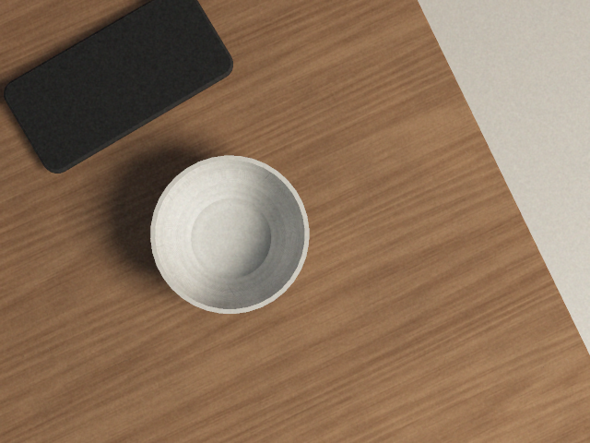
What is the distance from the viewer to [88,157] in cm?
86.8

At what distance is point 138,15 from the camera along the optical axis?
2.859 ft

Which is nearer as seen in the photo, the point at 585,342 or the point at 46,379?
the point at 46,379

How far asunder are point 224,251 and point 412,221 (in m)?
0.13

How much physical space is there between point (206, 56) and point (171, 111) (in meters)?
0.04

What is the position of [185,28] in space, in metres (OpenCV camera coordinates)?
(-0.075, -0.133, 0.872)

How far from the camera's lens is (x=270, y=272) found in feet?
2.81

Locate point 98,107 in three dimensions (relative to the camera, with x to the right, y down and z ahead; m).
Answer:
(-0.135, -0.078, 0.865)

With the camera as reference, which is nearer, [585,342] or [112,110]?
[112,110]

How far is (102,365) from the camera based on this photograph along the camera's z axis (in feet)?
2.82

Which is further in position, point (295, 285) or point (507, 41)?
point (507, 41)

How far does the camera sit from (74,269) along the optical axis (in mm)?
864

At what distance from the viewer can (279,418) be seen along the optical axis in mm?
860

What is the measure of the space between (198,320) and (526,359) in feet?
0.74

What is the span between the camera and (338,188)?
87.4cm

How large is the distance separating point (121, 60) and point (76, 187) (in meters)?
0.09

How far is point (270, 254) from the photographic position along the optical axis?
0.86 meters
